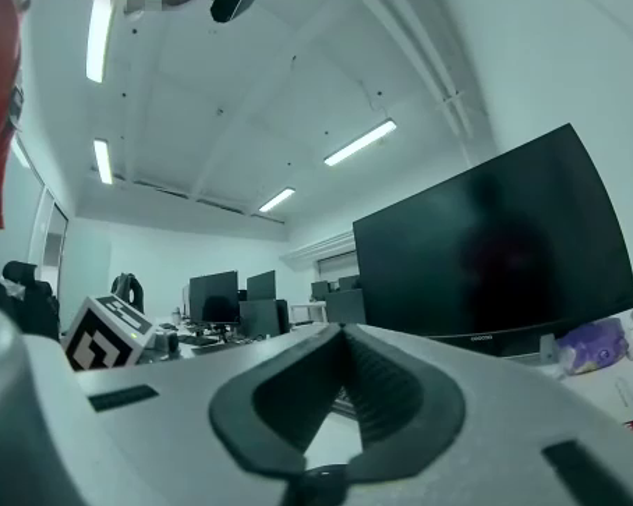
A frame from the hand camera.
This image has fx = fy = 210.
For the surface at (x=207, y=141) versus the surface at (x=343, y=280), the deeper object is the surface at (x=343, y=280).
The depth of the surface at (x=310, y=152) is 3.7 metres.
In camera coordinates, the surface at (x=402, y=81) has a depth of 2.1 metres.
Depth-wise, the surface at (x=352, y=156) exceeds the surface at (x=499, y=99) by 2.7 metres.
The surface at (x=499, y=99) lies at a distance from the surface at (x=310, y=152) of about 3.2 metres.
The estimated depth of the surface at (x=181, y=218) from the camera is 4.6 metres.
